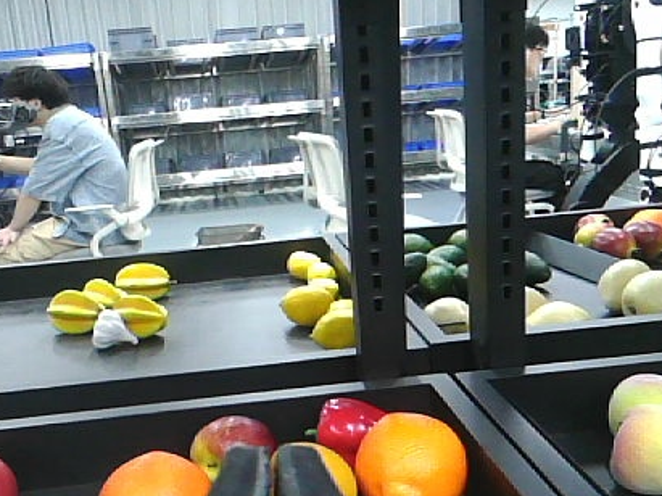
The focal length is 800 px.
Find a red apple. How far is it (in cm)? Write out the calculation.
Location: (651, 237)
Edges: (639, 219), (659, 255)
Span in pixels = sqrt((659 - 639)**2 + (255 - 219)**2) = 41 px
Real span ~ 7.2 cm
Distance from the camera = focal length * real span / span in pixels = 800 * 7.2 / 41 = 140.5 cm
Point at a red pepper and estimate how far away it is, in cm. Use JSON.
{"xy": [347, 417], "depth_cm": 76.3}
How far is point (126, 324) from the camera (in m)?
1.23
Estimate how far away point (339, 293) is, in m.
1.34
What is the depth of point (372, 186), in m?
0.79
